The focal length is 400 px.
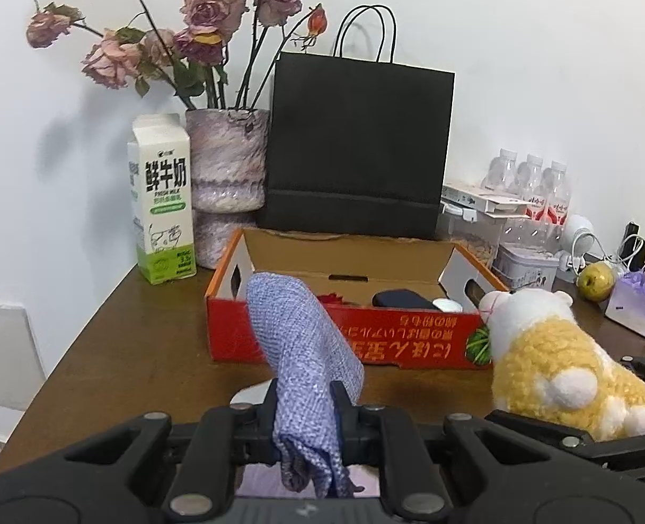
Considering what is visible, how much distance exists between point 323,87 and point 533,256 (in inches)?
16.93

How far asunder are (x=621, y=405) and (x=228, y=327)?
1.040 feet

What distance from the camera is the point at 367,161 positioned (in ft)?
1.802

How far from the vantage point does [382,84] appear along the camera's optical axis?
513 millimetres

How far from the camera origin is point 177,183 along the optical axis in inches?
19.67

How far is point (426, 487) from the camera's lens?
0.201 feet

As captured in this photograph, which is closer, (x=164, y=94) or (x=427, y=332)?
(x=427, y=332)

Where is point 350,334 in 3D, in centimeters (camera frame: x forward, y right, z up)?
(36.5, 2.6, -6.8)

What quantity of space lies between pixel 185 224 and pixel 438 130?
0.379m

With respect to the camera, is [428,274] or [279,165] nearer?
[279,165]

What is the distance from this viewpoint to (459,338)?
14.78 inches

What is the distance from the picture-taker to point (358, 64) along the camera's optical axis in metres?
0.505

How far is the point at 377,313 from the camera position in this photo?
0.357 meters

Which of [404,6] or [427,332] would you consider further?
[404,6]

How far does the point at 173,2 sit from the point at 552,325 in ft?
2.271

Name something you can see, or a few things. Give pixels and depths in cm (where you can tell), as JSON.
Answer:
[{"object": "red cardboard box", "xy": [348, 337]}, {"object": "milk carton", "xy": [162, 204], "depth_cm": 49.5}, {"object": "folded lavender knit cloth", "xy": [303, 347], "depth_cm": 13.1}, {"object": "black paper bag", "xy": [359, 151], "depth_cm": 54.4}, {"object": "bench", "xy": [125, 342], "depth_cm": 38.8}]

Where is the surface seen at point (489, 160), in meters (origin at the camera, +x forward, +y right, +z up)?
(0.670, 0.308, 0.190)

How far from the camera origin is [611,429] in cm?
12.7
